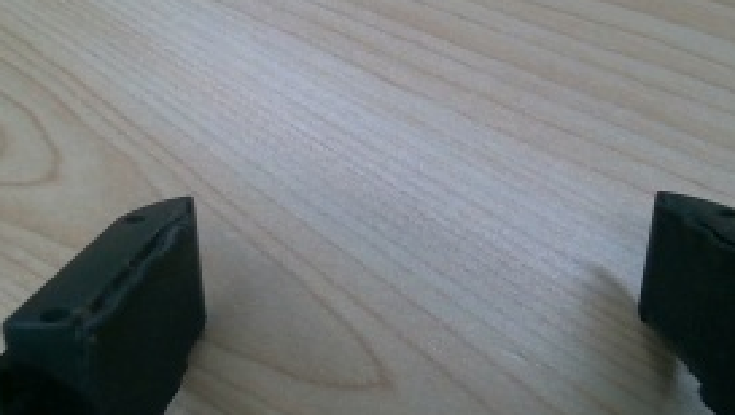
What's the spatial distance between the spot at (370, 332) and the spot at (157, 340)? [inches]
1.5 inches

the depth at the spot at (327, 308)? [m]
0.103 metres

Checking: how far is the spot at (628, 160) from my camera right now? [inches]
4.6 inches

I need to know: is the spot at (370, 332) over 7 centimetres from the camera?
Yep

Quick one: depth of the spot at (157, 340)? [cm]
7.3 centimetres

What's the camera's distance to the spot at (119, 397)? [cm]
6.4 centimetres

